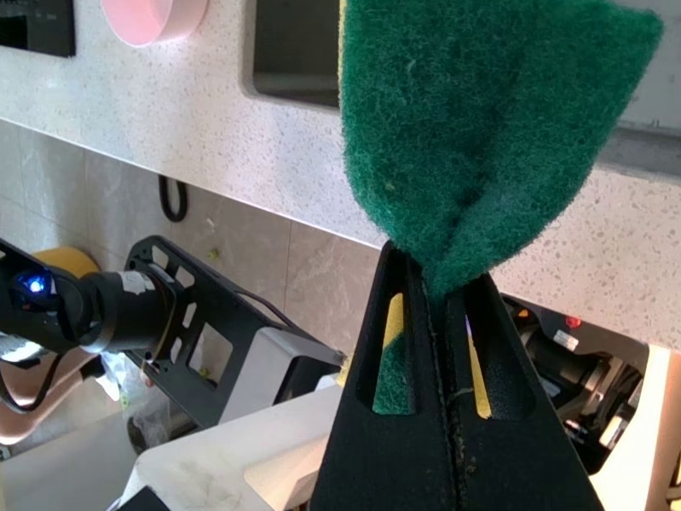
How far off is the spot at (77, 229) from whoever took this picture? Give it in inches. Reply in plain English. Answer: It's about 102.3 inches away.
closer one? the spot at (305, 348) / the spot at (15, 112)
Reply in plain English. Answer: Closer: the spot at (305, 348)
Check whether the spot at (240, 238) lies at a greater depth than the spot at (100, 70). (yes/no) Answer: yes
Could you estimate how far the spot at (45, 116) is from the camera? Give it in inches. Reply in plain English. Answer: Its depth is about 30.1 inches.
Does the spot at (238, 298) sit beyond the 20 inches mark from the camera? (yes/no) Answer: yes
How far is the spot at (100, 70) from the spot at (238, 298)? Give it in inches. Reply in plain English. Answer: ~12.2 inches
